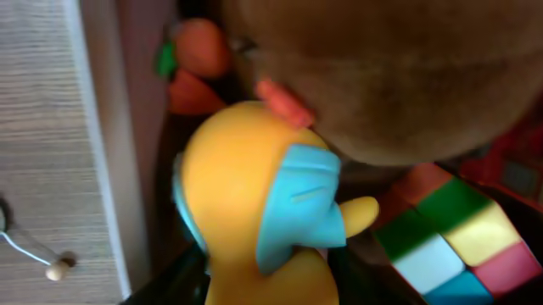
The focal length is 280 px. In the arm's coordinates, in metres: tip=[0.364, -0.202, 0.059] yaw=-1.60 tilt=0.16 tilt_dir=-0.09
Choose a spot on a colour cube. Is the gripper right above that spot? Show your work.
Colour cube: pixel (453, 233)
Where the gripper would land: (268, 250)
Error right in the picture ≈ 0.079 m
Error up in the picture ≈ -0.006 m, ignoring height (the point only appears above the landing spot because of the viewpoint)
Picture right, in the arm's axes = (cos(yaw), sin(yaw)) = (cos(-1.60), sin(-1.60)) = (-0.029, -1.000)
Picture up, in the arm's axes = (-sin(yaw), cos(yaw)) = (1.000, -0.029)
Move = error right · picture right + error up · picture up = 0.079 · (-0.029, -1.000) + (-0.006) · (1.000, -0.029) = (-0.008, -0.079) m
Goal = tip + move = (0.364, -0.202) + (-0.008, -0.079) = (0.356, -0.281) m
Length of the move = √((-0.008)² + (-0.079)²) = 0.079 m
Lined up (within 0.02 m)? 0.079 ≥ 0.02, so no
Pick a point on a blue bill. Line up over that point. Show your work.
Blue bill: pixel (299, 202)
Where the gripper would land: (268, 250)
Error right in the picture ≈ 0.008 m
Error up in the picture ≈ 0.025 m
Picture right, in the arm's axes = (cos(yaw), sin(yaw)) = (cos(-1.60), sin(-1.60)) = (-0.029, -1.000)
Picture up, in the arm's axes = (-sin(yaw), cos(yaw)) = (1.000, -0.029)
Move = error right · picture right + error up · picture up = 0.008 · (-0.029, -1.000) + 0.025 · (1.000, -0.029) = (0.025, -0.009) m
Goal = tip + move = (0.364, -0.202) + (0.025, -0.009) = (0.389, -0.211) m
Length of the move = √(0.025² + (-0.009)²) = 0.027 m
Lined up already (within 0.02 m)? 0.027 ≥ 0.02, so no
